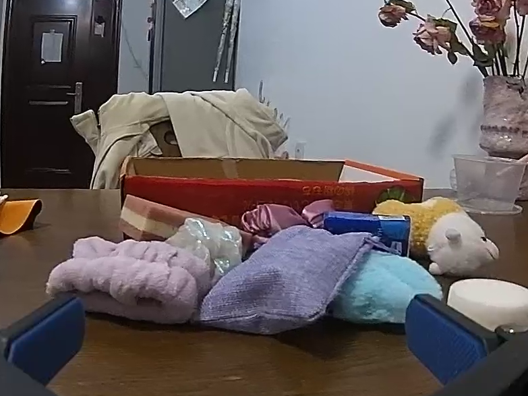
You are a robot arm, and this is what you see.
What would the coordinates of the purple pouch be in the camera's reference frame (x right, y down, z forward), in mm?

21, 64, 294

Give the 3D coordinates of the lilac headband relative to the camera origin, in mm, with the axis convention x right, y down, z forward.

-71, 62, 300

in camera coordinates (x right, y down, z forward), what is the position of the white round sponge? use mm.

151, 79, 278

in camera coordinates (x right, y down, z forward), what is the position of the light blue plush? use mm.

89, 74, 314

